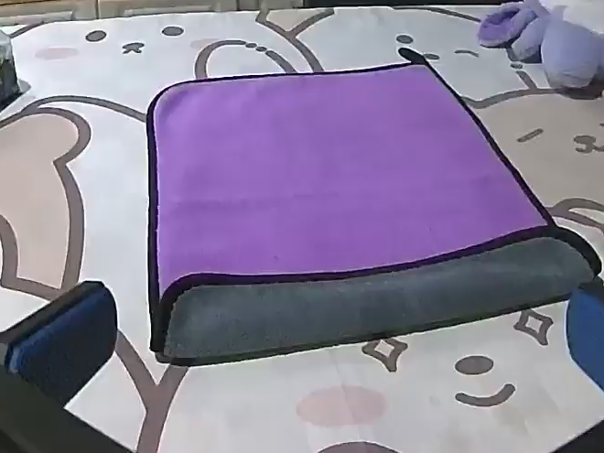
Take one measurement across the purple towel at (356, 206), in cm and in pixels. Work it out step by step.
Real span ≈ 30.1 cm
Edges: (148, 227), (530, 189)
Apparent span = √((530 - 148)² + (227 - 189)²) = 384 px
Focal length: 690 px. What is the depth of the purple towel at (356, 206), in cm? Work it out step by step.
Depth = focal length × real span / apparent span = 690 × 30.1 / 384 = 54.1 cm
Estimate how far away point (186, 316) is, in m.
0.388
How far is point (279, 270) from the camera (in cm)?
44.6
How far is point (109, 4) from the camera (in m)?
2.175
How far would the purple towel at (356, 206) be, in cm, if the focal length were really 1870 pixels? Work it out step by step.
Depth = focal length × real span / apparent span = 1870 × 30.1 / 384 = 146.6 cm
